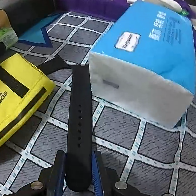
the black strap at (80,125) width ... 0.8 inches
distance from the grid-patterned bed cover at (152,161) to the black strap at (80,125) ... 2.8 inches
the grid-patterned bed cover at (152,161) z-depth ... 4.7 inches
